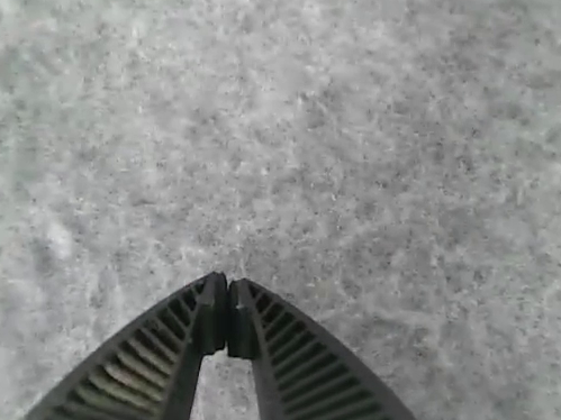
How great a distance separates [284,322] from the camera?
0.117 metres

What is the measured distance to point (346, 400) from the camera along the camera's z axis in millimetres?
93

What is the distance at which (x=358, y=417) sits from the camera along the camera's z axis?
8.8cm

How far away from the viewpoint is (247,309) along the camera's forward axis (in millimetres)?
119

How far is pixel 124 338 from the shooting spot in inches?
4.08

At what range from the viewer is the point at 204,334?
4.67 inches

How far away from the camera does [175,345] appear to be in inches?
4.24
